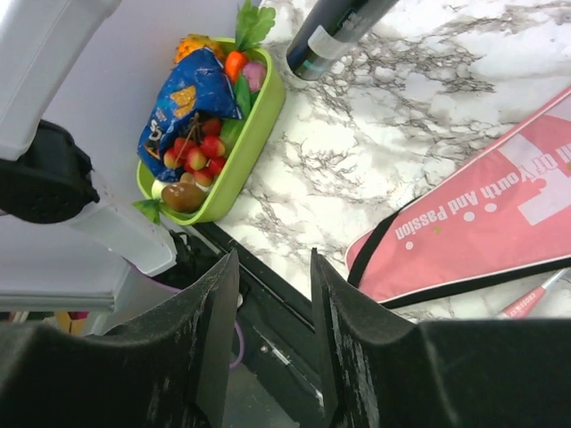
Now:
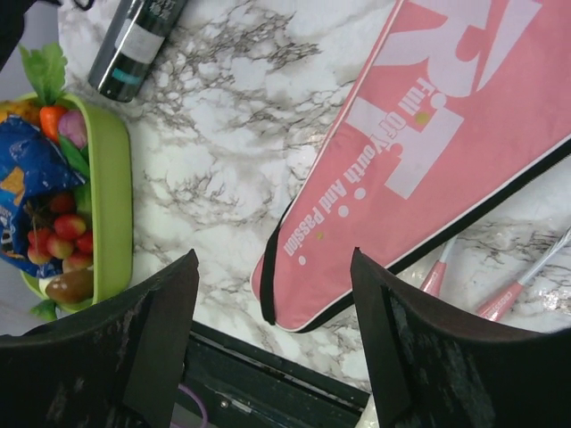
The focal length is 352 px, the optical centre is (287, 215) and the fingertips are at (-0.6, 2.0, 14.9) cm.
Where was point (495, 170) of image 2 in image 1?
out of view
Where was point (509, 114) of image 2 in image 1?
out of view
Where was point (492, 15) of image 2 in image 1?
out of view
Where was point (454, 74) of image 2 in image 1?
out of view
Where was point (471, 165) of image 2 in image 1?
out of view
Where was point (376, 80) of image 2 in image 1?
[542, 126]
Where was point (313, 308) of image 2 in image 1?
[402, 288]
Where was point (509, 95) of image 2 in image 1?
out of view
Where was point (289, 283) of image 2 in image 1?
[386, 261]
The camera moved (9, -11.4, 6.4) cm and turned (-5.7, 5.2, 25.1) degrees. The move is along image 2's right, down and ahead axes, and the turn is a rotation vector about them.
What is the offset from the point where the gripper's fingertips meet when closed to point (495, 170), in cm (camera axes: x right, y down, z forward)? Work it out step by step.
In image 1: out of view, so can't triangulate
Estimated depth: about 27.4 cm
Right of the camera: about 16.4 cm
Down from the camera: about -3.6 cm
Offset = (right, down, depth) - fingertips = (16.4, -3.6, 27.4) - (-0.6, 2.0, 14.9) = (17.0, -5.6, 12.5) cm
Between the fingers? no
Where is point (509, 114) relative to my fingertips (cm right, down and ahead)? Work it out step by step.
In image 1: out of view, so can't triangulate
Estimated depth: about 26.6 cm
Right of the camera: about 17.1 cm
Down from the camera: about -7.8 cm
Offset = (right, down, depth) - fingertips = (17.1, -7.8, 26.6) - (-0.6, 2.0, 14.9) = (17.7, -9.8, 11.7) cm
Between the fingers? no
